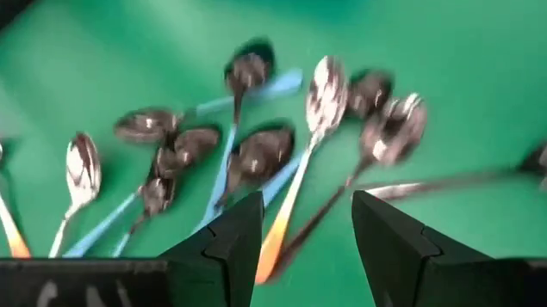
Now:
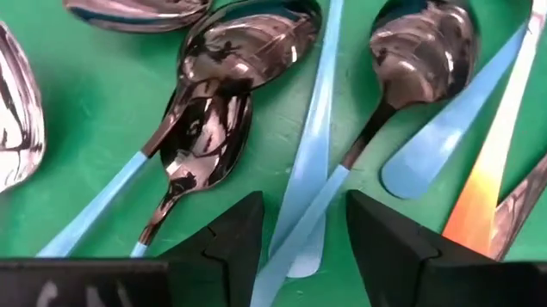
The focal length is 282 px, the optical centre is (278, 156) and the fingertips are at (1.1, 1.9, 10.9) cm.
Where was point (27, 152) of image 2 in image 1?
[91, 189]
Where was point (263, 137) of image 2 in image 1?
[193, 189]
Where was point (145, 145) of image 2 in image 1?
[138, 191]
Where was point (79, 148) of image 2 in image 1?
[114, 188]
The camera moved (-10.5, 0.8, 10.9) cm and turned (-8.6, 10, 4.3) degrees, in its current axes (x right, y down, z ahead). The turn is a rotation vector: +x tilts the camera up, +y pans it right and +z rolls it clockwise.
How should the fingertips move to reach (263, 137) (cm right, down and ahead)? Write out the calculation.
Same point in image 1: (193, 189)
Lens distortion: small
Without the rotation = (193, 189) rotated by (8.6, -10, -4.3) degrees = (138, 156)
Parallax in x = 138 − 263 = -125 px
Pixels from centre = 138 − 278 = -140 px
Depth = (focal length × move right − pixels from centre × move ahead) ÷ parallax = (282 × (-10.5) − (-140) × 10.9) ÷ (-125) = (-2961 − (-1526)) ÷ (-125) = -1435 ÷ (-125) = 11.5 cm
Right of the camera = (x − centre x) × depth ÷ focal length = (263 − 278) × 11.5 ÷ 282 = -0.6 cm
Down from the camera = (y − centre y) × depth ÷ focal length = (137 − 156) × 11.5 ÷ 282 = -0.8 cm
From the fingertips = (right, down, depth) − fingertips = (-0.6, -0.8, 11.5) − (1.1, 1.9, 10.9) = (-1.7, -2.7, 0.6) cm
Would closing now pinch that exact spot? no
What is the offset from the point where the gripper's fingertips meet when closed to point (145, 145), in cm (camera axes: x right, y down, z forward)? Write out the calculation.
Same point in image 1: (138, 191)
Lens distortion: small
Without the rotation = (138, 191) rotated by (8.6, -10, -4.3) degrees = (74, 163)
Parallax in x = 74 − 145 = -71 px
Pixels from centre = 74 − 278 = -204 px
Depth = (focal length × move right − pixels from centre × move ahead) ÷ parallax = (282 × (-10.5) − (-204) × 10.9) ÷ (-71) = (-2961 − (-2223.6)) ÷ (-71) = -737.4 ÷ (-71) = 10.4 cm
Right of the camera = (x − centre x) × depth ÷ focal length = (145 − 278) × 10.4 ÷ 282 = -4.9 cm
Down from the camera = (y − centre y) × depth ÷ focal length = (145 − 156) × 10.4 ÷ 282 = -0.4 cm
From the fingertips = (right, down, depth) − fingertips = (-4.9, -0.4, 10.4) − (1.1, 1.9, 10.9) = (-6.0, -2.3, -0.5) cm
Would closing now pinch that exact spot? no
